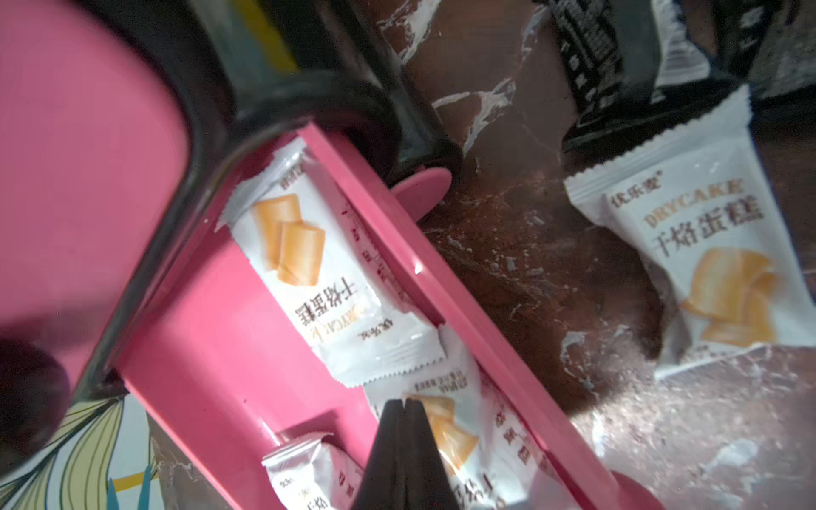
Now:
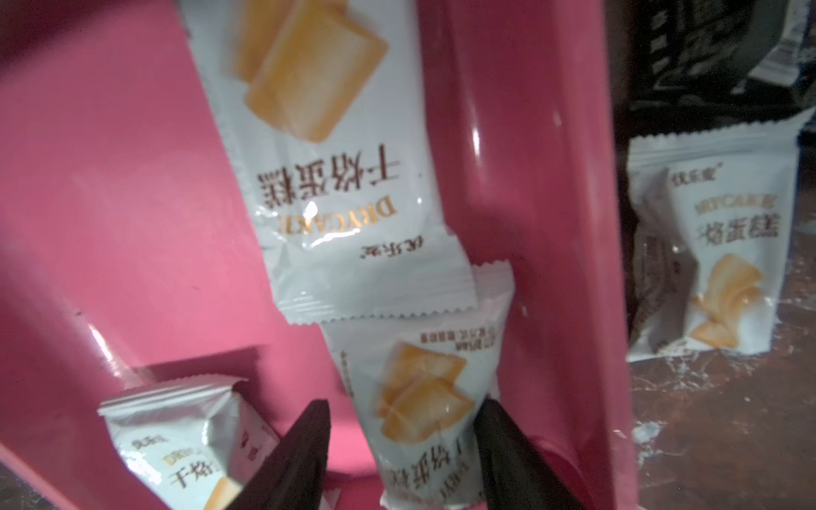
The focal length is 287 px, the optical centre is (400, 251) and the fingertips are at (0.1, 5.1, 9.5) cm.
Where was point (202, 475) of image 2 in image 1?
[322, 507]
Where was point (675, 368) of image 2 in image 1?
[746, 371]
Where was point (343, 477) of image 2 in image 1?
out of view
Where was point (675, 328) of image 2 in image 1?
[684, 335]
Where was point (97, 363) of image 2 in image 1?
[258, 431]
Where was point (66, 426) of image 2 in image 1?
[248, 475]
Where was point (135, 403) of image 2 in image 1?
[278, 455]
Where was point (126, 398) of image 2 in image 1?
[274, 453]
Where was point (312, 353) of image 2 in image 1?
[366, 408]
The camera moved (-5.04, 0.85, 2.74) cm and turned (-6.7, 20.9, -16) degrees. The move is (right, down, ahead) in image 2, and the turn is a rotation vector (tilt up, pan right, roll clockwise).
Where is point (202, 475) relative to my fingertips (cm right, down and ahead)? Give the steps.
In image 1: (322, 507)
Lens distortion: small
Corrected for the turn = (322, 507) rotated by (6.7, -20.9, 16) degrees = (128, 453)
Disparity in x = 128 - 202 = -74 px
Pixels from centre = 128 - 400 = -272 px
Depth = (focal length * move right - pixels from centre * move ahead) / disparity = (287 * (-5.04) - (-272) * 2.74) / (-74) = (-1446.48 - (-745.28)) / (-74) = -701.2 / (-74) = 9.5 cm
Right of the camera: about -6.6 cm
Down from the camera: about 7.0 cm
From the fingertips = (right, down, depth) - fingertips = (-6.6, 7.0, 9.5) - (0.1, 5.1, 9.5) = (-6.7, 1.9, 0.0) cm
If I closed now, would that point be between the fingertips? no
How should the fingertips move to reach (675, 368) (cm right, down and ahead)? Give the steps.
In image 1: (746, 371)
Lens distortion: small
Corrected for the turn = (746, 371) rotated by (6.7, -20.9, 16) degrees = (528, 361)
Disparity in x = 528 - 675 = -147 px
Pixels from centre = 528 - 400 = 128 px
Depth = (focal length * move right - pixels from centre * move ahead) / disparity = (287 * (-5.04) - 128 * 2.74) / (-147) = (-1446.48 - 350.72) / (-147) = -1797.2 / (-147) = 12.2 cm
Right of the camera: about 11.7 cm
Down from the camera: about 4.7 cm
From the fingertips = (right, down, depth) - fingertips = (11.7, 4.7, 12.2) - (0.1, 5.1, 9.5) = (11.6, -0.4, 2.7) cm
If I closed now, would that point be between the fingertips? no
